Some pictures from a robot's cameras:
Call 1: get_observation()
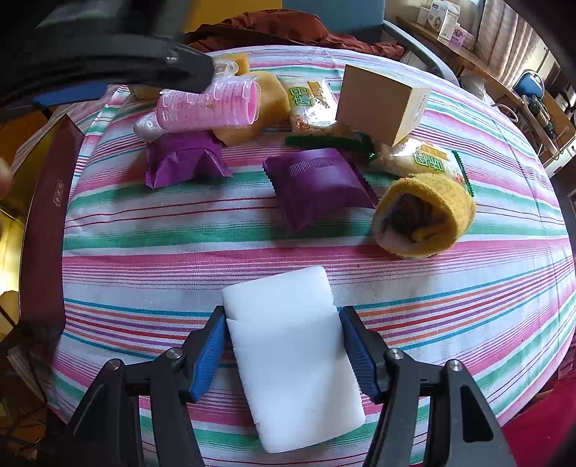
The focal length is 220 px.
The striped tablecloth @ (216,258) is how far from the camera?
15.4 cm
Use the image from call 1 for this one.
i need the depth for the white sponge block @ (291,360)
10.3 cm
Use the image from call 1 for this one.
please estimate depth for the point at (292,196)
14.6 cm
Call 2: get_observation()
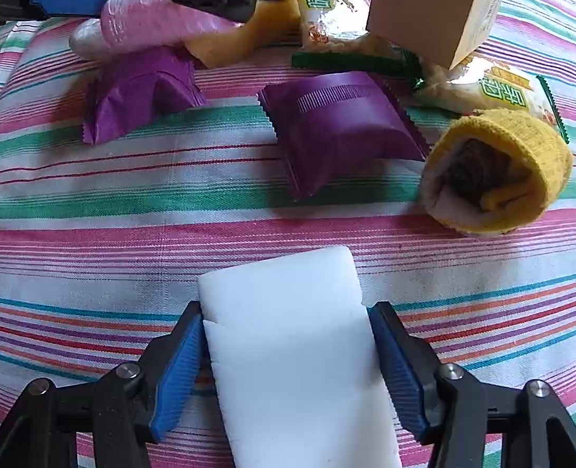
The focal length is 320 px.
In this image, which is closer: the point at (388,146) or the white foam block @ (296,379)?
the white foam block @ (296,379)
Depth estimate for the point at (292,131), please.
14.4 cm
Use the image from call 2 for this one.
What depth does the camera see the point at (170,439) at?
12.6 cm
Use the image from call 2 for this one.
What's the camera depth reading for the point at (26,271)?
14.5 cm
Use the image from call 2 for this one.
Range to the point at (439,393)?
6.9 cm
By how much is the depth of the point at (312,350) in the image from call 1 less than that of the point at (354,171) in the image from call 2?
5.6 cm
